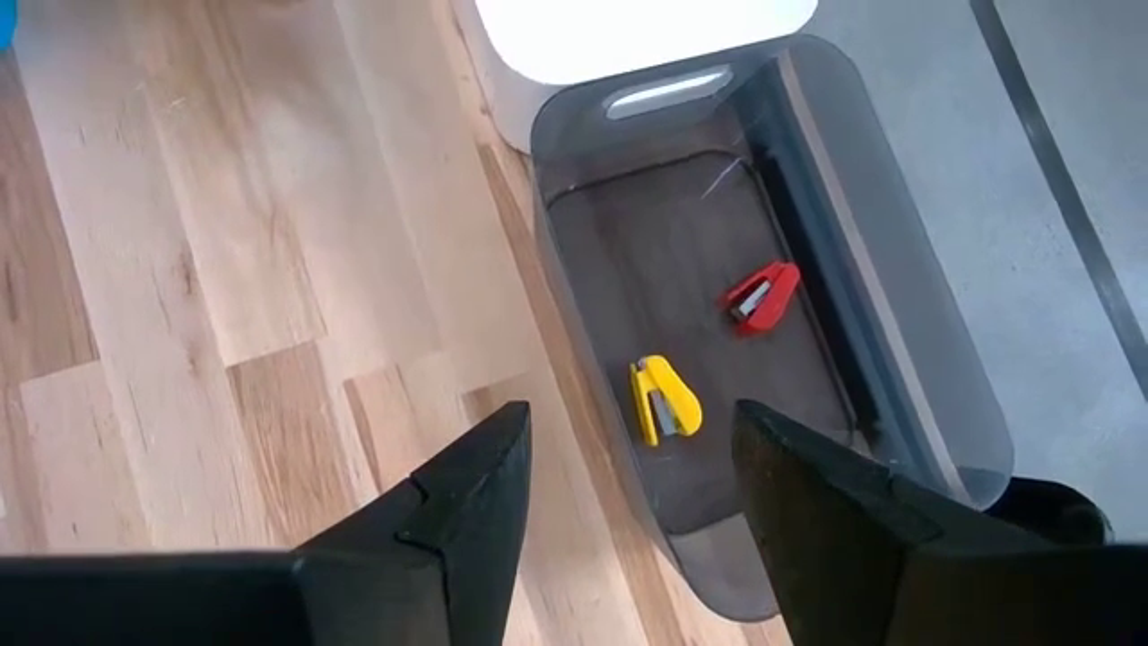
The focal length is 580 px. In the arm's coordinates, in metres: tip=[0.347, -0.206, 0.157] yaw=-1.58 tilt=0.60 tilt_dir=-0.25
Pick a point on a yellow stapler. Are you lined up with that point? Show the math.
Yellow stapler: at (659, 399)
Going straight down, the gripper lands at: (551, 440)
Offset right in the picture ≈ 0.045 m
Offset up in the picture ≈ 0.017 m
Picture right, in the arm's axes = (cos(yaw), sin(yaw)) = (cos(-1.58), sin(-1.58)) = (-0.009, -1.000)
Picture up, in the arm's axes = (-sin(yaw), cos(yaw)) = (1.000, -0.009)
Move = offset right * picture right + offset up * picture up = 0.045 * (-0.009, -1.000) + 0.017 * (1.000, -0.009) = (0.017, -0.045) m
Target = tip + move = (0.347, -0.206) + (0.017, -0.045) = (0.364, -0.251) m
Length of the move = sqrt(0.017^2 + (-0.045)^2) = 0.048 m
Lined up (within 0.02 m)? 0.048 >= 0.02, so no
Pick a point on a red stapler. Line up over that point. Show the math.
Red stapler: at (763, 298)
Going straight down, the gripper lands at: (551, 440)
Offset right in the picture ≈ 0.097 m
Offset up in the picture ≈ 0.066 m
Picture right, in the arm's axes = (cos(yaw), sin(yaw)) = (cos(-1.58), sin(-1.58)) = (-0.009, -1.000)
Picture up, in the arm's axes = (-sin(yaw), cos(yaw)) = (1.000, -0.009)
Move = offset right * picture right + offset up * picture up = 0.097 * (-0.009, -1.000) + 0.066 * (1.000, -0.009) = (0.065, -0.098) m
Target = tip + move = (0.347, -0.206) + (0.065, -0.098) = (0.412, -0.304) m
Length of the move = sqrt(0.065^2 + (-0.098)^2) = 0.118 m
Lined up to begin with (within 0.02 m)? 0.118 >= 0.02, so no
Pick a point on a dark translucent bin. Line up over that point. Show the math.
Dark translucent bin: at (899, 323)
Going straight down, the gripper lands at: (551, 440)
Offset right in the picture ≈ 0.156 m
Offset up in the picture ≈ 0.051 m
Picture right, in the arm's axes = (cos(yaw), sin(yaw)) = (cos(-1.58), sin(-1.58)) = (-0.009, -1.000)
Picture up, in the arm's axes = (-sin(yaw), cos(yaw)) = (1.000, -0.009)
Move = offset right * picture right + offset up * picture up = 0.156 * (-0.009, -1.000) + 0.051 * (1.000, -0.009) = (0.050, -0.156) m
Target = tip + move = (0.347, -0.206) + (0.050, -0.156) = (0.397, -0.362) m
Length of the move = sqrt(0.050^2 + (-0.156)^2) = 0.164 m
Lined up to begin with (within 0.02 m)? 0.164 >= 0.02, so no
